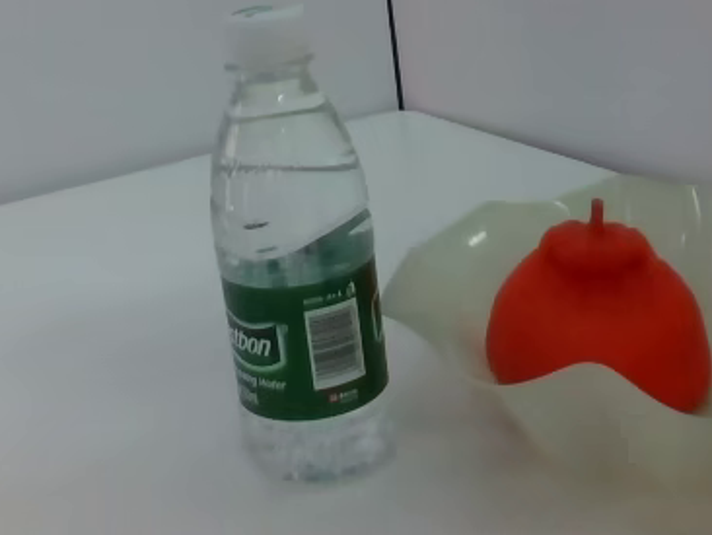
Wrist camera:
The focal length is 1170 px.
The width across the bottle at pixel column 298, row 279 works out to 5.8 centimeters.
The Euclidean distance from the bottle at pixel column 298, row 279 to the red-orange fruit at pixel column 592, row 312 measures 11.6 centimeters.
The red-orange fruit at pixel column 592, row 312 sits 45.1 centimeters from the camera.
The longest side of the bottle at pixel column 298, row 279 is approximately 17.6 centimeters.
